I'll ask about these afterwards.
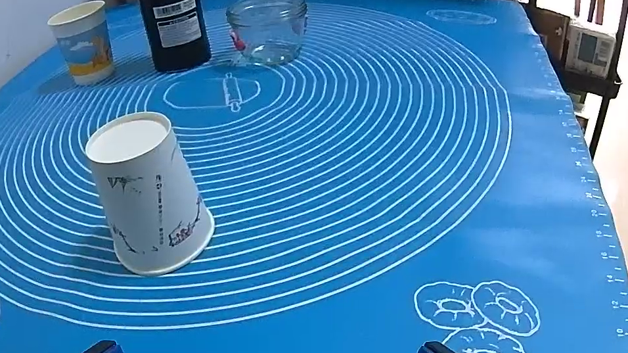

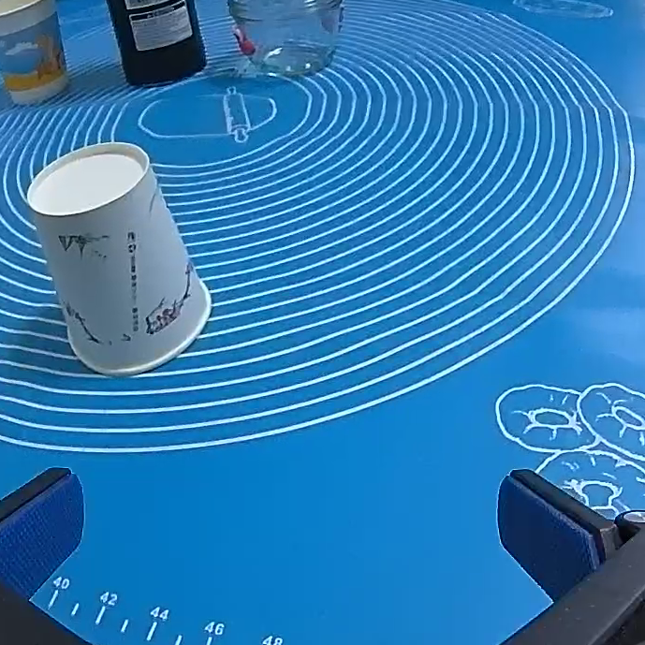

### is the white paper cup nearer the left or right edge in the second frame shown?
left

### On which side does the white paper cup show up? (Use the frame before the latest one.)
left

